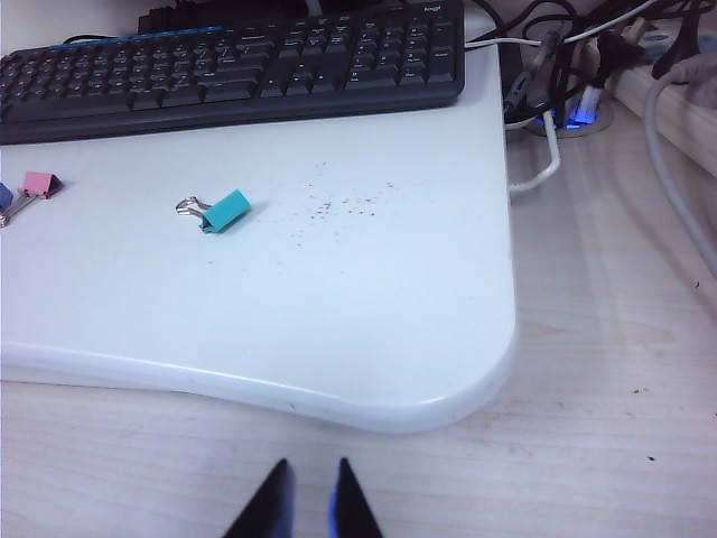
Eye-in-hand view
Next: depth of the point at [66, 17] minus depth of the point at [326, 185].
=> That's about 287 mm.
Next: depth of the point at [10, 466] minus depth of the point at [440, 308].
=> That's about 37 mm.
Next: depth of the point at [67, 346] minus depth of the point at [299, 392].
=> That's about 37 mm.
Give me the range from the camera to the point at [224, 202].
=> About 279 mm from the camera.
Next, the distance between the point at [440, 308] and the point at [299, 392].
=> About 69 mm.
